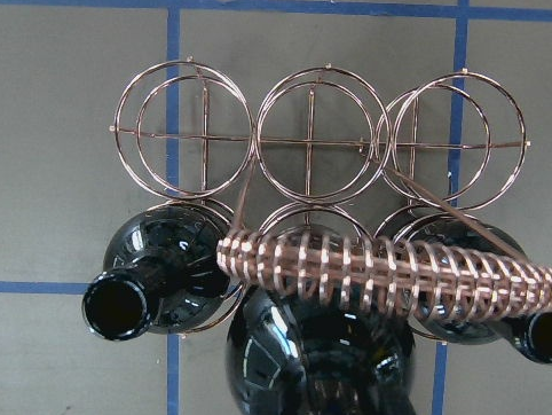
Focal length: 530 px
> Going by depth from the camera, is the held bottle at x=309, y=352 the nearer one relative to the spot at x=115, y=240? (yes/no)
Yes
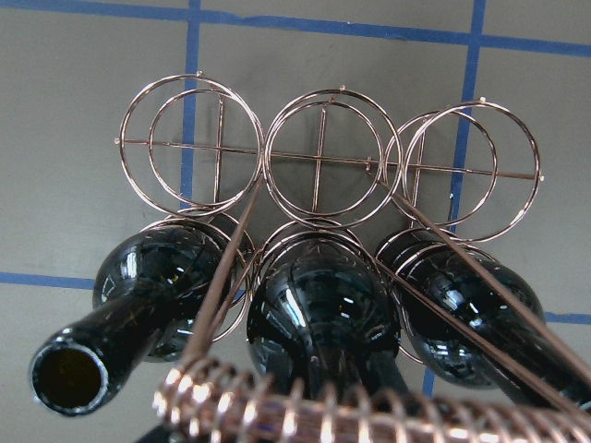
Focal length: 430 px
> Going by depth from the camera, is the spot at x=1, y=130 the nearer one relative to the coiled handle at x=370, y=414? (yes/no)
No
